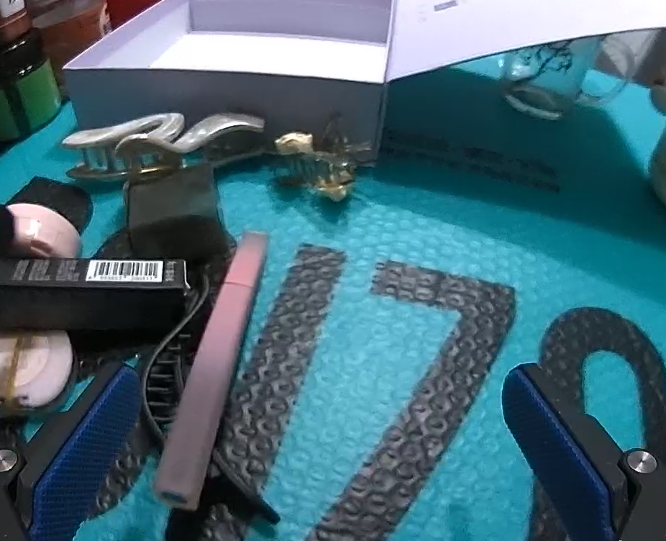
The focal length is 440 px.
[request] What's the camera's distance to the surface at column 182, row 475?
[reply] 11 centimetres
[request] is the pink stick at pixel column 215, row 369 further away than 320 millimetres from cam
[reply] no
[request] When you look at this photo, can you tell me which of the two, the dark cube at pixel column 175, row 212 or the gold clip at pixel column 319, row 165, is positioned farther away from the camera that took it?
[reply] the gold clip
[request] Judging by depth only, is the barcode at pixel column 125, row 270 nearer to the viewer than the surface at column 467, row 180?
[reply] yes
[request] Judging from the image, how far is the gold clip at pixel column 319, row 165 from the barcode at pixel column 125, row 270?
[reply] 12 centimetres
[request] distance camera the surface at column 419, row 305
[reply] 20 centimetres
